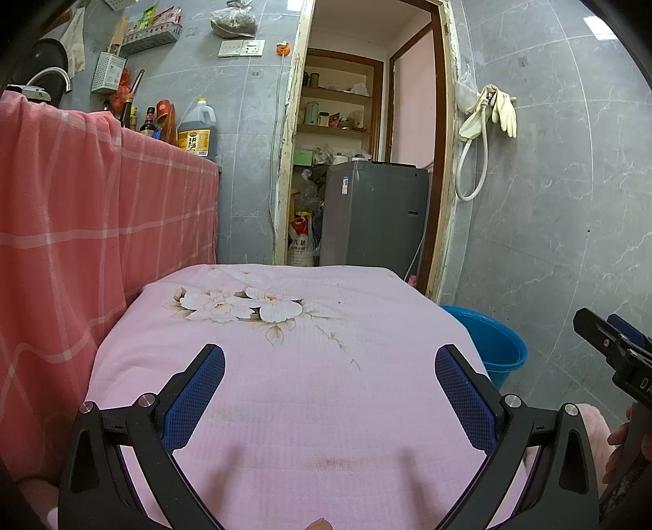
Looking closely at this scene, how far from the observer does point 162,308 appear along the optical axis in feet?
0.87

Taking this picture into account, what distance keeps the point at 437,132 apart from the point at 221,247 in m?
1.09

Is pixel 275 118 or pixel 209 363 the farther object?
pixel 275 118

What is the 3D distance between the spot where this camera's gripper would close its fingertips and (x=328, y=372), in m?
0.09

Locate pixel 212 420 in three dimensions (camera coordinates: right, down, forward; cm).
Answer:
(-8.1, 10.2, 14.0)

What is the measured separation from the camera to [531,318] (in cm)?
66.1

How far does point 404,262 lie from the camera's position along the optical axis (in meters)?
1.46

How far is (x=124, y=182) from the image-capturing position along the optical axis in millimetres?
225

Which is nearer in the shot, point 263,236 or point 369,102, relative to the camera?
point 263,236

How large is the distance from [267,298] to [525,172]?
38.60 inches

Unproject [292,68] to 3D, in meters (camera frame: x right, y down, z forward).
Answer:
(-0.130, -0.768, 0.688)

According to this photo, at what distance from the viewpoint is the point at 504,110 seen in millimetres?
615

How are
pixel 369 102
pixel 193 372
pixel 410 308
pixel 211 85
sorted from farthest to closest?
pixel 369 102 → pixel 211 85 → pixel 410 308 → pixel 193 372

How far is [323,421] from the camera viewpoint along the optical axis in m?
0.15

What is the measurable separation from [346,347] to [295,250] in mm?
1611

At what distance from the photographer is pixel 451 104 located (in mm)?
853

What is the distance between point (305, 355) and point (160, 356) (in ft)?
0.46

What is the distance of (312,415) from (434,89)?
1771mm

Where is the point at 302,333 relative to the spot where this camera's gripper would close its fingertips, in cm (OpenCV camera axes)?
(-2.5, 2.6, 12.3)

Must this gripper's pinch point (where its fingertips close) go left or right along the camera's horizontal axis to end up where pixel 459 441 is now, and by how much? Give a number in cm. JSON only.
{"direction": "right", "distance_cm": 9.8}

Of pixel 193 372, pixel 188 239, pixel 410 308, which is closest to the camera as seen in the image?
pixel 193 372

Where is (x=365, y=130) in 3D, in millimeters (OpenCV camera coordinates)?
(344, -1310, 1985)

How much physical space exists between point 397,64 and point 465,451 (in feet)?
8.07

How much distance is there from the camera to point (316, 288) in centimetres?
39.2

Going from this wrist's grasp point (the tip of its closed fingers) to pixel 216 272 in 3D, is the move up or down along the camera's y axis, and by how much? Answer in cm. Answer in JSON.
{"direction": "up", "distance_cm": 3.9}

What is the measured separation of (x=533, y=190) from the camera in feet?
2.10

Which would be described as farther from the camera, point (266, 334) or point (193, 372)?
point (266, 334)
